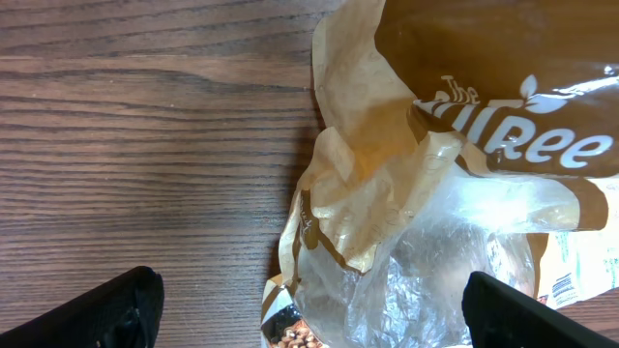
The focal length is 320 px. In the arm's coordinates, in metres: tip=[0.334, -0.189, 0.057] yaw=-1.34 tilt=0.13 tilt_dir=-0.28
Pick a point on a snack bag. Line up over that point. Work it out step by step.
Snack bag: pixel (406, 174)
Going straight down, the gripper lands at: (304, 249)
Offset right in the image ≈ 0.027 m
Offset up in the image ≈ 0.036 m
Image right, in the arm's axes = (cos(yaw), sin(yaw)) = (cos(-1.34), sin(-1.34)) = (0.229, -0.973)
Image up, in the arm's axes = (-sin(yaw), cos(yaw)) = (0.973, 0.229)
Move = offset right × image right + offset up × image up = 0.027 × (0.229, -0.973) + 0.036 × (0.973, 0.229) = (0.041, -0.018) m
Target = tip + move = (0.334, -0.189) + (0.041, -0.018) = (0.375, -0.207) m
Distance to move = √(0.041² + (-0.018)²) = 0.045 m
Lined up to begin with (within 0.02 m)? 0.045 ≥ 0.02, so no
